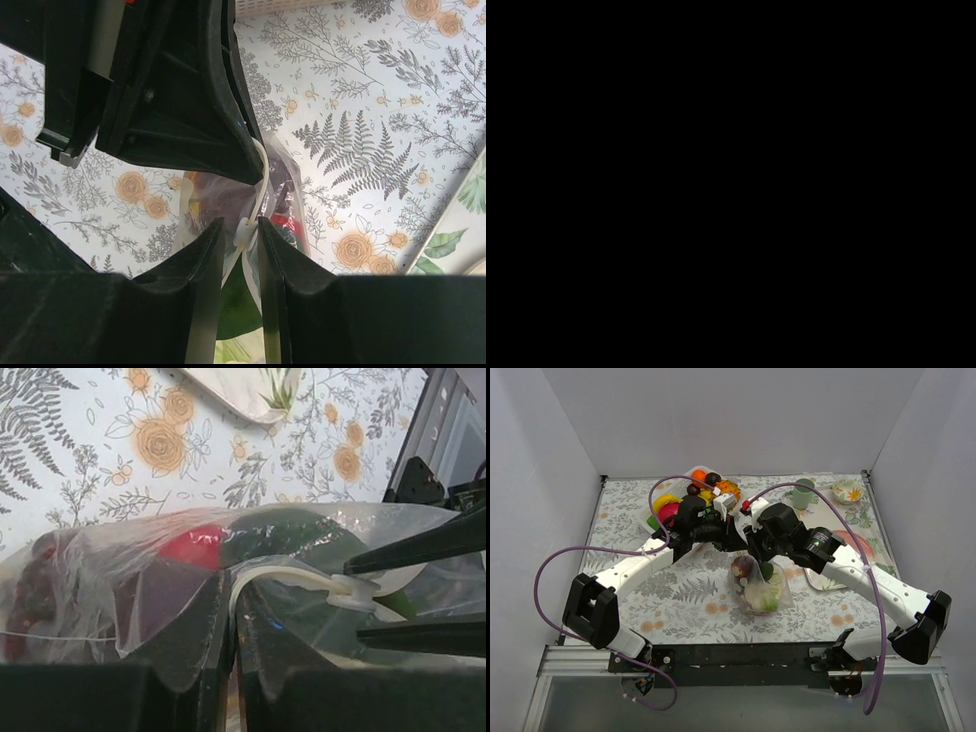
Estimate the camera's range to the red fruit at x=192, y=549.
17.1 centimetres
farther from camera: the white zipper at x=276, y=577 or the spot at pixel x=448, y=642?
the white zipper at x=276, y=577
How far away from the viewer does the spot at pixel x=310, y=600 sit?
15.9 centimetres
